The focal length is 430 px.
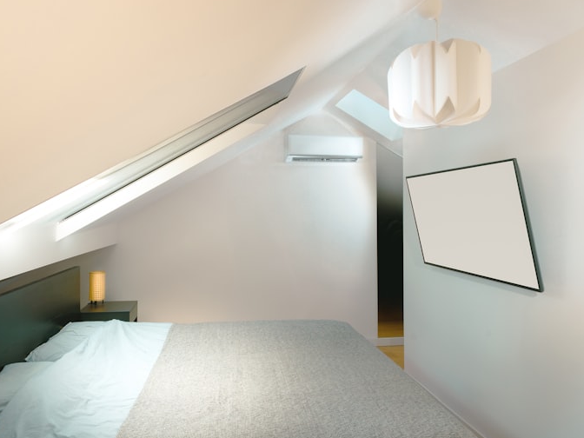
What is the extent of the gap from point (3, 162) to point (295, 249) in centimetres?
394

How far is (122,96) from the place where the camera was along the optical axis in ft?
3.26

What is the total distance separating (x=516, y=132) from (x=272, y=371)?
201cm

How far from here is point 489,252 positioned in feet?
9.15

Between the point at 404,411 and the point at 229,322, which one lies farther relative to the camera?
the point at 229,322

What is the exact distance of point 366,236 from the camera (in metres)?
5.05

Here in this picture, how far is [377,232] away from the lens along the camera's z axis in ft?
16.8

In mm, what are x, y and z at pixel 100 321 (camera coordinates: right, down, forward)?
(-1451, 774, 3204)

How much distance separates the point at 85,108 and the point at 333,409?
1.73 meters

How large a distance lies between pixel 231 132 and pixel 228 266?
217 cm

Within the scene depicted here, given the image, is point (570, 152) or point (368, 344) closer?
point (570, 152)

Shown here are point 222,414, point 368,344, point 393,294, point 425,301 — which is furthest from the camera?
point 393,294

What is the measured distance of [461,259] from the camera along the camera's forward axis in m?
3.10

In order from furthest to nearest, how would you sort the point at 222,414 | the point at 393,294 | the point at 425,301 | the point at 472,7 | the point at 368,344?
1. the point at 393,294
2. the point at 425,301
3. the point at 368,344
4. the point at 472,7
5. the point at 222,414

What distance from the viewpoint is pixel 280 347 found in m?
2.99

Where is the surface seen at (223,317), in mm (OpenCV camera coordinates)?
(-758, 1073, 4730)

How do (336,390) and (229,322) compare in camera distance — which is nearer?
(336,390)

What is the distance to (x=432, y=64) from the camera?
1.90 metres

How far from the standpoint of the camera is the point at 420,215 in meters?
3.51

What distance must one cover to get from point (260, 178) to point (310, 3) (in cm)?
370

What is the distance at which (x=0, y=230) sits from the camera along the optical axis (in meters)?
2.08

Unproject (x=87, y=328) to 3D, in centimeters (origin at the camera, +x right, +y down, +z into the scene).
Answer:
(-143, 76, 296)

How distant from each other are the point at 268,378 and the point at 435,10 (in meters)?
2.19
